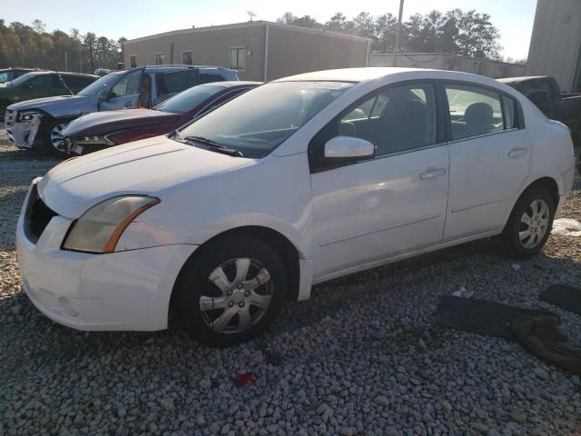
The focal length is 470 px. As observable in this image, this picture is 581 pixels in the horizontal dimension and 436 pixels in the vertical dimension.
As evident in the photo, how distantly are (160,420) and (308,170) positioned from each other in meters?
1.61

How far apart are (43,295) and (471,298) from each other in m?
2.95

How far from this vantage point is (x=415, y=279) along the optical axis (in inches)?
156

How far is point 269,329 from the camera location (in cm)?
312

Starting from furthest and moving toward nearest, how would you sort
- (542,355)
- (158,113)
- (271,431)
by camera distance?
1. (158,113)
2. (542,355)
3. (271,431)

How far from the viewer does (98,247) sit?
2428mm

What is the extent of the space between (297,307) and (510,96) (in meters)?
2.62

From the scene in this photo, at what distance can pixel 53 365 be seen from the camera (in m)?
2.68

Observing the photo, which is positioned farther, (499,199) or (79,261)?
(499,199)

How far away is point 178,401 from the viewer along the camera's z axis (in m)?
2.43

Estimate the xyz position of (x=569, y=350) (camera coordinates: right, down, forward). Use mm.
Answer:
(1685, 797, 2846)

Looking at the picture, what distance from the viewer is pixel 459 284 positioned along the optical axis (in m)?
3.88

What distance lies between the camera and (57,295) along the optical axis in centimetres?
252

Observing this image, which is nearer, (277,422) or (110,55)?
(277,422)

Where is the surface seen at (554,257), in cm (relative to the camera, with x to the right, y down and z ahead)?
(254, 38, 455)

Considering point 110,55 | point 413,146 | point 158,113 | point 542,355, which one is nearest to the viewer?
point 542,355

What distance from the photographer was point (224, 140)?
3.30m

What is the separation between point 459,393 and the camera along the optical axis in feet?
8.28

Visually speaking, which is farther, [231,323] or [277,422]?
[231,323]

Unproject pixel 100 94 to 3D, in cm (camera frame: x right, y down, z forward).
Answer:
(-365, -236, 905)

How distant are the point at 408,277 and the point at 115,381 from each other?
2.44m

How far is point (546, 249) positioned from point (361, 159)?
2.77 m

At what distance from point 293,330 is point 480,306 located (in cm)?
144
